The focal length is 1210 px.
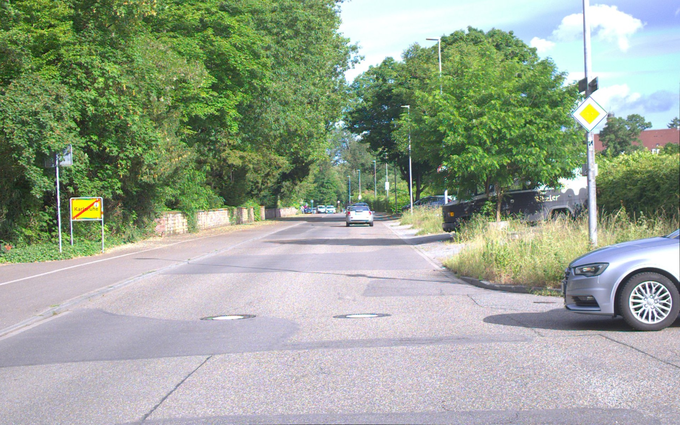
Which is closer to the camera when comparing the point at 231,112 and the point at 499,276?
the point at 499,276

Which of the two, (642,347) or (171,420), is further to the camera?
(642,347)

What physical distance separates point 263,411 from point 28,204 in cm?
3371

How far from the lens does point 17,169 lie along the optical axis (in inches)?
1443

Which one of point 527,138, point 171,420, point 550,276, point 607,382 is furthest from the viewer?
point 527,138

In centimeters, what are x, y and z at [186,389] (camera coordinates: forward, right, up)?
(959, -120, -142)

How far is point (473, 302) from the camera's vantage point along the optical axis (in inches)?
715

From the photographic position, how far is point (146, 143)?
42.6 metres

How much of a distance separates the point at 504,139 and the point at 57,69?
14.0 meters

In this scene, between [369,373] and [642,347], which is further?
[642,347]

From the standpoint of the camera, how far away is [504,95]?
3816 cm

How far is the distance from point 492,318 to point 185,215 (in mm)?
46499

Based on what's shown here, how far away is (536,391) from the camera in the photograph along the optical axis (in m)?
8.85

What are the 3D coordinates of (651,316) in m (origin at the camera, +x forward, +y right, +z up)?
(12.57, 3.25, -1.11)

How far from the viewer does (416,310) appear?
17.2m

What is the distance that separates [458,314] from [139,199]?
3485 centimetres

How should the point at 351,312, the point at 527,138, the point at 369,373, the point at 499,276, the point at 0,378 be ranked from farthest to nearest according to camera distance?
the point at 527,138
the point at 499,276
the point at 351,312
the point at 0,378
the point at 369,373

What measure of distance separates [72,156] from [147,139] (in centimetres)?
672

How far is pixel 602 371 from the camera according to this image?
32.5 feet

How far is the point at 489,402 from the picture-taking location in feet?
27.9

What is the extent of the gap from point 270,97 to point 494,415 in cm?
5896

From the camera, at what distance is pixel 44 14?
123 ft

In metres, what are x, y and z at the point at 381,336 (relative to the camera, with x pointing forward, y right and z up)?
(13.23, 0.48, -1.39)
